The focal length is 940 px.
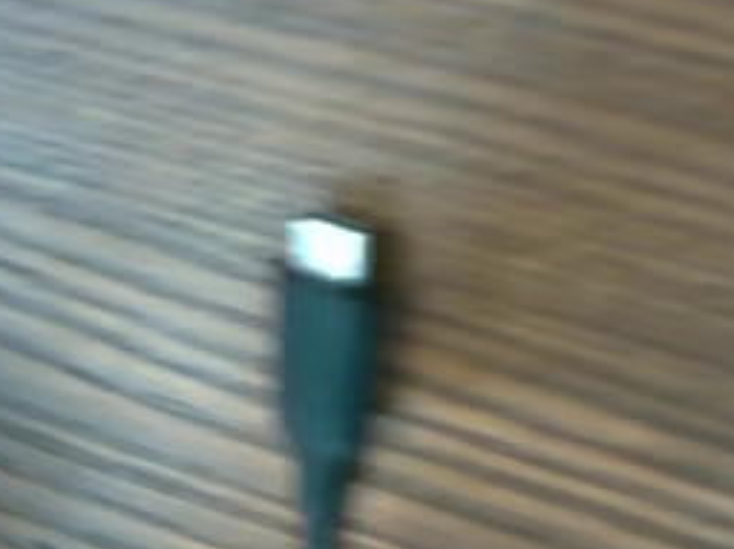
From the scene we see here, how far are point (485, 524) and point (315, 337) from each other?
3.4cm

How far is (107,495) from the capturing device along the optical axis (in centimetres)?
13.4

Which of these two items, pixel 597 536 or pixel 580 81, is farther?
pixel 597 536

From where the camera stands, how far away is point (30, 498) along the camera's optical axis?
5.46 inches

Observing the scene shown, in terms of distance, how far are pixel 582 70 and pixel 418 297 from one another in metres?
0.03

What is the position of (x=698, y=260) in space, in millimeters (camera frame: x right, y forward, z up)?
(34, 96, 1)

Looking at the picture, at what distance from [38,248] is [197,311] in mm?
22

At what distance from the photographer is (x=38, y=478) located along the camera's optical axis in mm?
136

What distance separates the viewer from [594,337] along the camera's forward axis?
4.05 inches

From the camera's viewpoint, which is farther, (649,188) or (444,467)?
(444,467)

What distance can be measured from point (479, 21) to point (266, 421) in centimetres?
5.8

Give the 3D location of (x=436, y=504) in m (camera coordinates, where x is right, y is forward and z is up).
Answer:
(0.009, 0.119, -0.030)

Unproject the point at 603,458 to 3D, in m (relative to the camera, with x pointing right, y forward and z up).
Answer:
(0.028, 0.110, -0.022)

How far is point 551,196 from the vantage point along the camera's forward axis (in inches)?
3.81

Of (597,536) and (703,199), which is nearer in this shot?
(703,199)

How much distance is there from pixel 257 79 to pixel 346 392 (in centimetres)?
3.8

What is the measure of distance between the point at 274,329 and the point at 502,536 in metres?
0.04

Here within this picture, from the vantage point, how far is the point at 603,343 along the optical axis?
10.3 centimetres

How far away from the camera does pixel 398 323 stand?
108 mm

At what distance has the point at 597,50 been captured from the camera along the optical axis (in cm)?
8.9

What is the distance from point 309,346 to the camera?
0.11m
